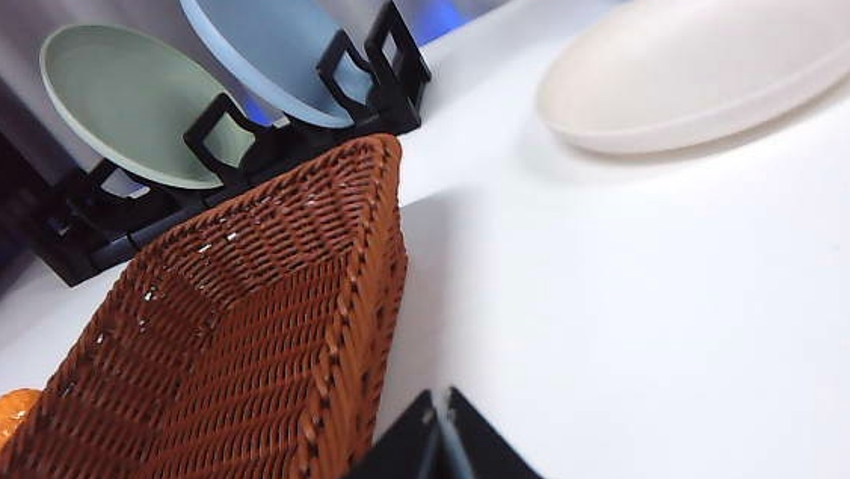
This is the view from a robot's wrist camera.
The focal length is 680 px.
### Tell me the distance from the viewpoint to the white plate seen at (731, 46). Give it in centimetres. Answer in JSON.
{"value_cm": 41}

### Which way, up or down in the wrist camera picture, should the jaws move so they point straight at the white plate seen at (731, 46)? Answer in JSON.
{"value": "up"}

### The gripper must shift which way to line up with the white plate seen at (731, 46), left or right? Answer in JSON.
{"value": "right"}

